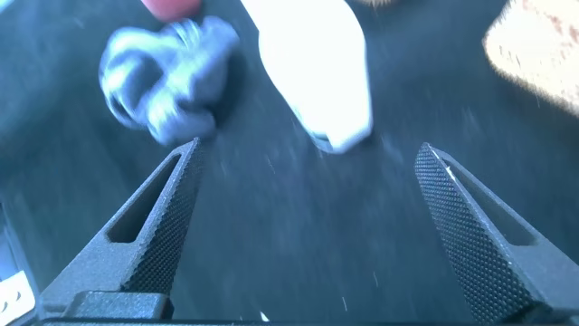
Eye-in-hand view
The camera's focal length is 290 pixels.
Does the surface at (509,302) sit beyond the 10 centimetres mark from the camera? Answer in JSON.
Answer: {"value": false}
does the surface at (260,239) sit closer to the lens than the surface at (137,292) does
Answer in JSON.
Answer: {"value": false}
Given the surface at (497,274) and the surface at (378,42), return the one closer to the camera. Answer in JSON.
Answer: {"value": "surface at (497,274)"}
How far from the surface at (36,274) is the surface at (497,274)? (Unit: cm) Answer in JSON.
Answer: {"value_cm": 42.1}
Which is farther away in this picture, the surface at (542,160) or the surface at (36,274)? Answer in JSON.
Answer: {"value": "surface at (36,274)"}
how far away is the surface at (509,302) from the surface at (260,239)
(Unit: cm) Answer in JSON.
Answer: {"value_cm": 19.7}
